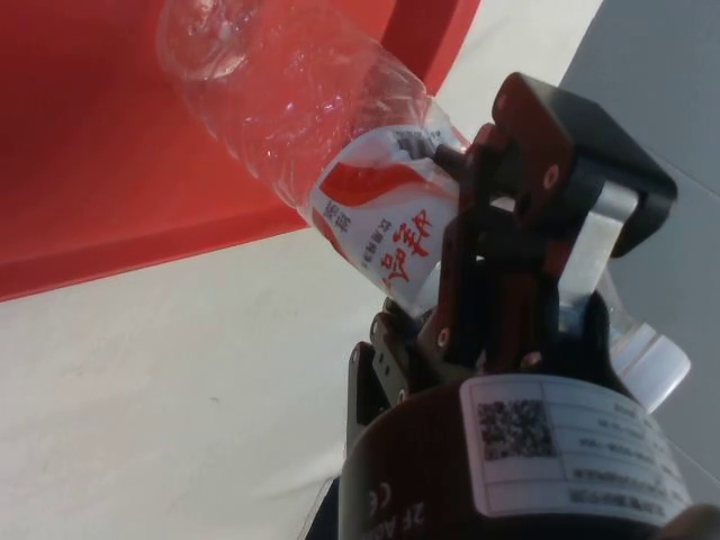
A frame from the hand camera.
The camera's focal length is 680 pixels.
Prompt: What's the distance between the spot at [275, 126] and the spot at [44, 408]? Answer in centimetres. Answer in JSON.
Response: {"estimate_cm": 23.4}

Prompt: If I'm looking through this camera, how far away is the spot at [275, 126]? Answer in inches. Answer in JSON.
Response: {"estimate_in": 10.0}

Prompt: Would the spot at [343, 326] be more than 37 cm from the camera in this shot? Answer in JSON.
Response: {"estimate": true}

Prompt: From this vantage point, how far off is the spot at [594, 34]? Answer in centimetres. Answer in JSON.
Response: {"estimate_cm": 115.1}

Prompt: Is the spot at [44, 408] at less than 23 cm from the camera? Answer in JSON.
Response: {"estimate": false}

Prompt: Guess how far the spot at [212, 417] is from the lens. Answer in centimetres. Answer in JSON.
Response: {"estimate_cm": 53.7}

